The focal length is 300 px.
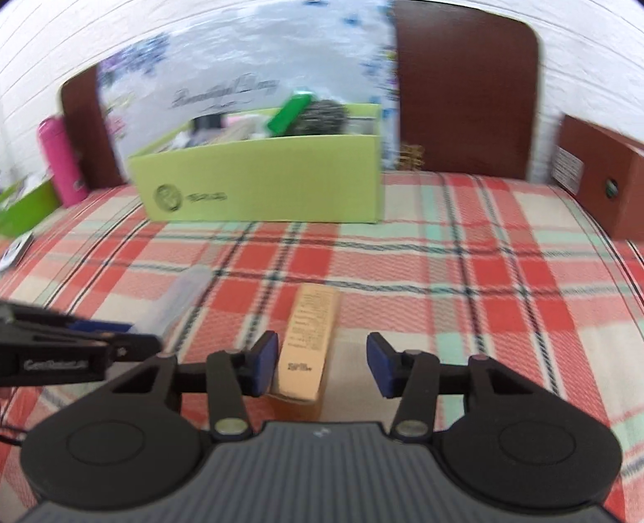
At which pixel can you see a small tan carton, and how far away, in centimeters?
[310,339], 13.1 centimeters

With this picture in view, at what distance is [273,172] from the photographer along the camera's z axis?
275mm

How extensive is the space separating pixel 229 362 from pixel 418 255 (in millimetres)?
208

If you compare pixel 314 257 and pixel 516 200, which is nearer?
pixel 314 257

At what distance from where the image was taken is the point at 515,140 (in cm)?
34.8

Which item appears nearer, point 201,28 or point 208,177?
point 208,177

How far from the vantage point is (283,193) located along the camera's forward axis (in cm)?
28.8

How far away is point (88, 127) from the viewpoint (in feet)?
1.41

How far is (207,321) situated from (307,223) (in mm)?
142

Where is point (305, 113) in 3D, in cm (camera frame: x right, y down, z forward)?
(-1.6, -15.2, 29.1)

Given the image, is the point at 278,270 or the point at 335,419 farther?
the point at 278,270

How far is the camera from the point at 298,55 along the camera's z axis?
336mm

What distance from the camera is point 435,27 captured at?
0.28 m

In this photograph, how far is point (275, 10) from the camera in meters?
0.30

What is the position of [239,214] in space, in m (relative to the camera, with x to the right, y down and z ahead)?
(-0.086, -0.049, 0.312)

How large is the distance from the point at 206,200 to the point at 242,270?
0.342 ft

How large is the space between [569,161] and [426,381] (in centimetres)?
43.9

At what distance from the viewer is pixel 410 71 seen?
1.077 feet
